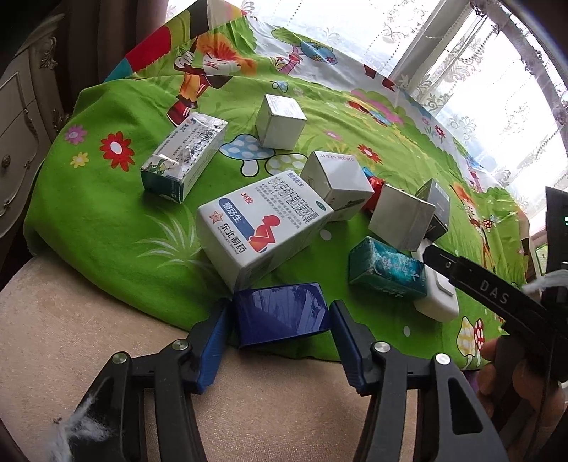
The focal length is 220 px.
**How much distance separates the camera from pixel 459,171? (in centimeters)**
42.7 centimeters.

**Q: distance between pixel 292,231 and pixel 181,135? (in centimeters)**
10.6 centimeters.

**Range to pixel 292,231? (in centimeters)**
11.3 centimeters.

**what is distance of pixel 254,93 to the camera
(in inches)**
9.4 inches.

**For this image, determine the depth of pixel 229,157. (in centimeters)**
17.2 centimeters.

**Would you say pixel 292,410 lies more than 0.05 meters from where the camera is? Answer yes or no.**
Yes.

